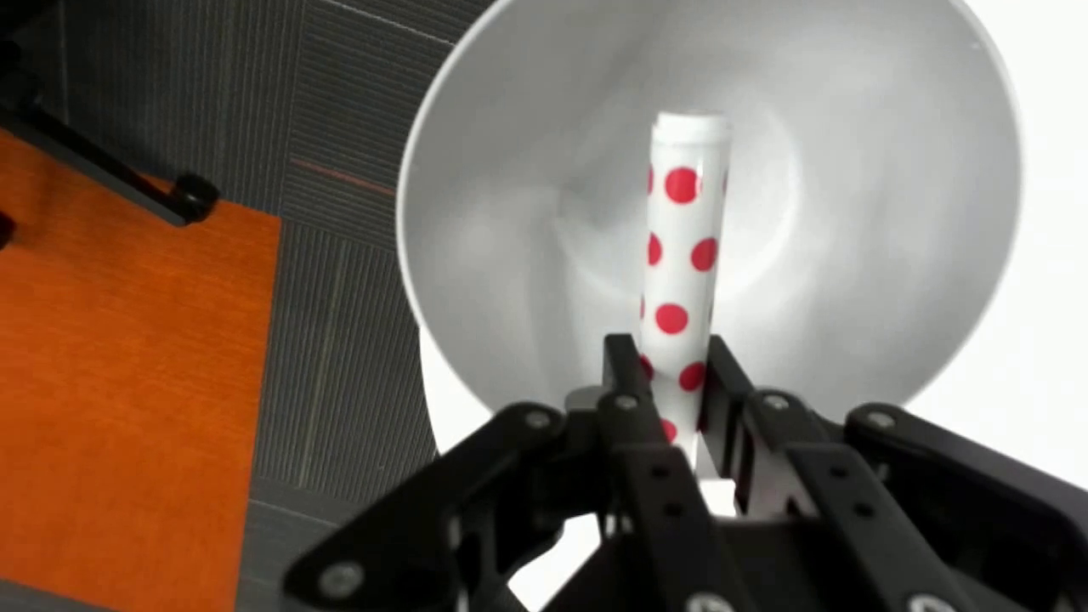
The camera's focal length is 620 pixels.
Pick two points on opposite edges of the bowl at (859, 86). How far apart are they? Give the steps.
Physical size: about 16.8 cm
Edges: (397, 209), (1017, 209)
Size in pixels = 1017 - 397 = 620 px
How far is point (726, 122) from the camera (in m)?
0.128
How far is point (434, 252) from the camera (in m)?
0.195
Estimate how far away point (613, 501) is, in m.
0.097
